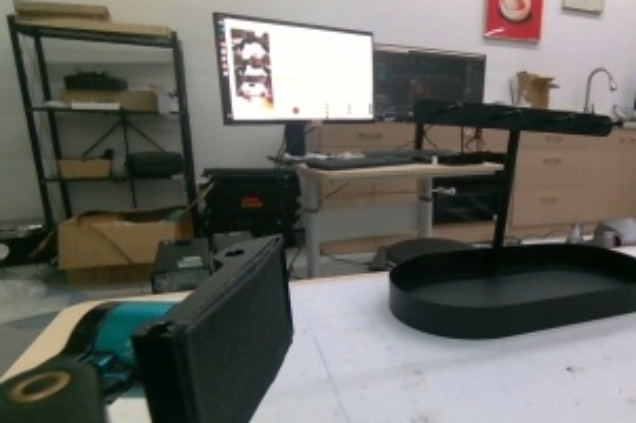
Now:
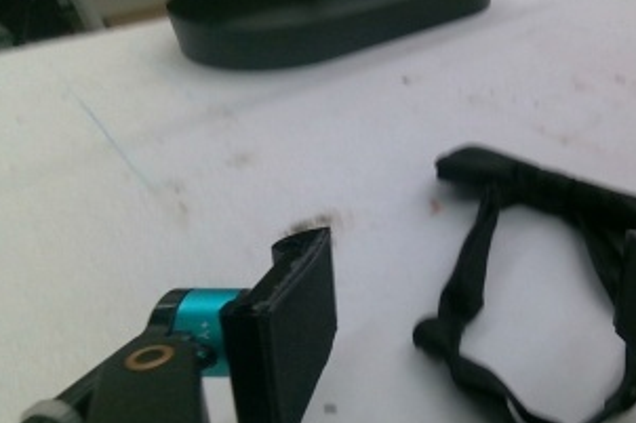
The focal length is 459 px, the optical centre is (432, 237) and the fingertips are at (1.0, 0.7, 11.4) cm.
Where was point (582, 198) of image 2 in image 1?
out of view
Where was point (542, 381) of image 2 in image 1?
out of view
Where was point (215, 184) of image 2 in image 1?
out of view
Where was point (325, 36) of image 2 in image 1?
[504, 318]
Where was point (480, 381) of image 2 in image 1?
out of view
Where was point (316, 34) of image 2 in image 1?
[497, 316]
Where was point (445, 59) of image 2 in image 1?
[607, 354]
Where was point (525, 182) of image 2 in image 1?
out of view
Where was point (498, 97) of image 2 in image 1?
out of view
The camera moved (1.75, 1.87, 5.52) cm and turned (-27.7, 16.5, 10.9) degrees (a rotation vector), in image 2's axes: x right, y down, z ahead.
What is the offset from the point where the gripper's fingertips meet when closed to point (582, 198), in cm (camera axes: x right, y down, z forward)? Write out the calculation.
In image 1: out of view, so can't triangulate
Depth ≈ 19.5 cm
Right of the camera = (x - centre x) × depth / focal length = (582 - 432) × 19.5 / 459 = 6.4 cm
Down from the camera = (y - centre y) × depth / focal length = (198 - 237) × 19.5 / 459 = -1.7 cm
From the fingertips = (right, down, depth) - fingertips = (6.4, -1.7, 19.5) - (1.0, 0.7, 11.4) = (5.4, -2.4, 8.1) cm
Between the fingers? no
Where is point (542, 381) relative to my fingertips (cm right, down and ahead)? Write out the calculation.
In image 1: out of view, so can't triangulate
Depth ≈ 14.5 cm
Right of the camera = (x - centre x) × depth / focal length = (542 - 432) × 14.5 / 459 = 3.5 cm
Down from the camera = (y - centre y) × depth / focal length = (381 - 237) × 14.5 / 459 = 4.5 cm
From the fingertips = (right, down, depth) - fingertips = (3.5, 4.5, 14.5) - (1.0, 0.7, 11.4) = (2.5, 3.8, 3.1) cm
Between the fingers? no
